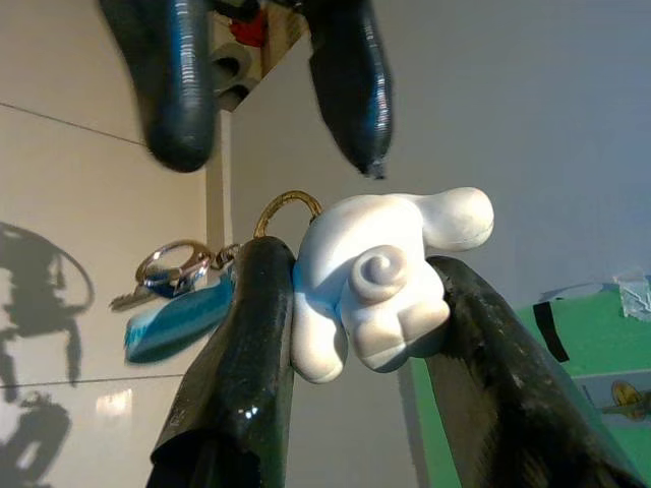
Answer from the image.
the surface at (537, 270) z-depth = 18.1 inches
the surface at (110, 395) z-depth = 32.8 inches
the surface at (346, 15) z-depth = 5.8 inches
the surface at (629, 306) z-depth = 15.4 inches
the surface at (250, 254) z-depth = 3.5 inches
